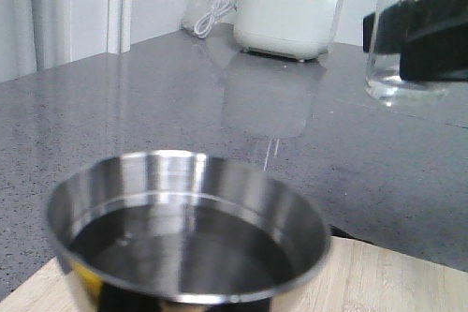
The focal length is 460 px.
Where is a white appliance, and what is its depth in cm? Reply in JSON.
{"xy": [290, 28], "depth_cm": 92.1}
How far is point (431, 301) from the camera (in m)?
0.300
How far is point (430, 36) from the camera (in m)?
0.227
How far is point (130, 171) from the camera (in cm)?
9.2
